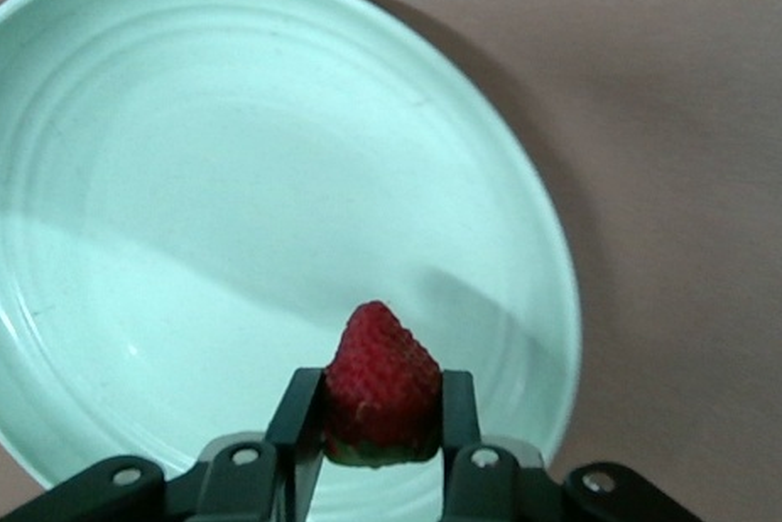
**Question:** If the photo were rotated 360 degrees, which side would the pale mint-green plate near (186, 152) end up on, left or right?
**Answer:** left

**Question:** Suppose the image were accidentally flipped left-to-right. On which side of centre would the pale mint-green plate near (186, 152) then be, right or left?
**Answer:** right

